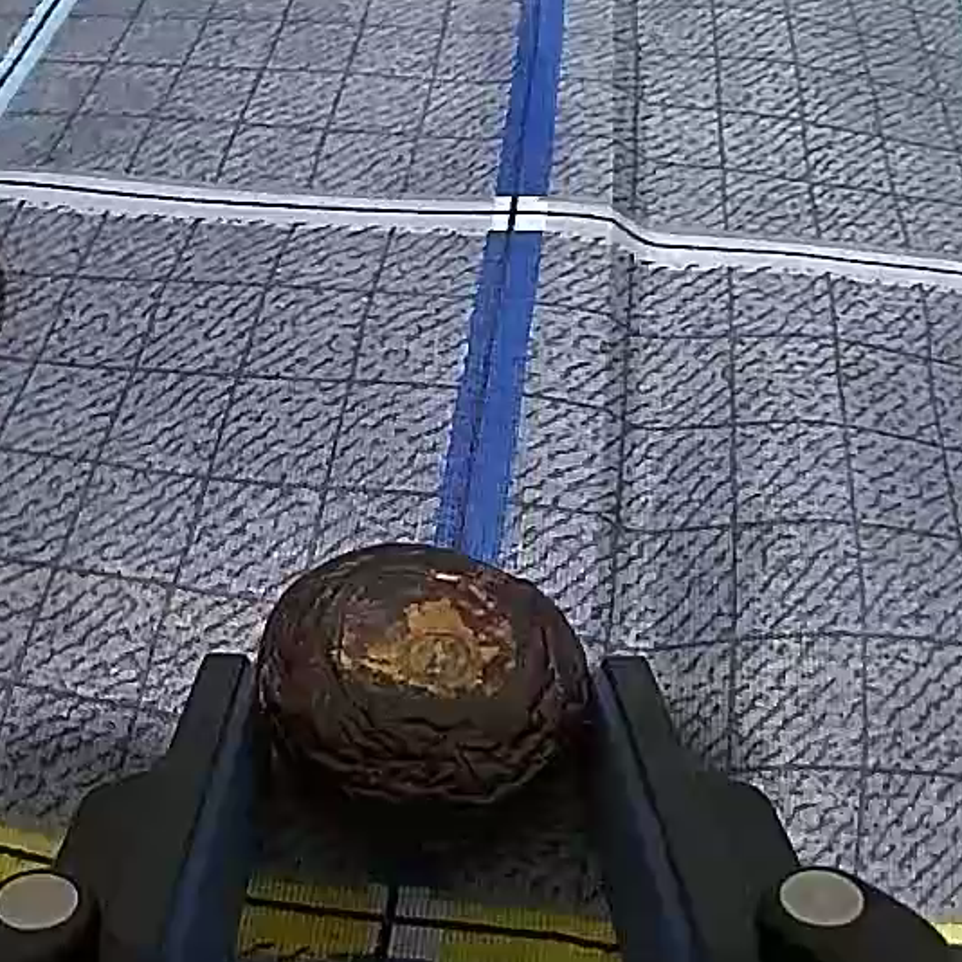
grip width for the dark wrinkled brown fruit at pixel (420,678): 34 millimetres
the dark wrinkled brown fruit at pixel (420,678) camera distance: 105 millimetres
